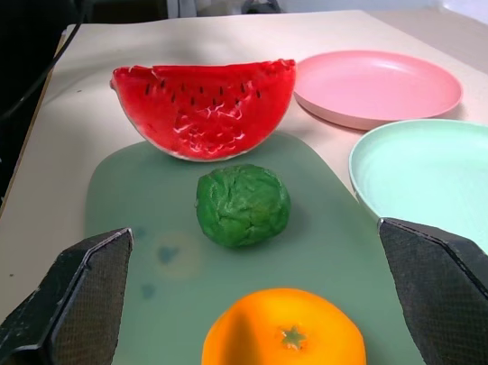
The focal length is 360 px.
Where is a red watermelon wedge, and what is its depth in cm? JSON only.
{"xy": [202, 113], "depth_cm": 30.0}
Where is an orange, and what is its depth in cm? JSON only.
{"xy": [284, 353], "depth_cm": 13.9}
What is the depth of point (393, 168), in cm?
30.7
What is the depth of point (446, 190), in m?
0.288
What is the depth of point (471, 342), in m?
0.065
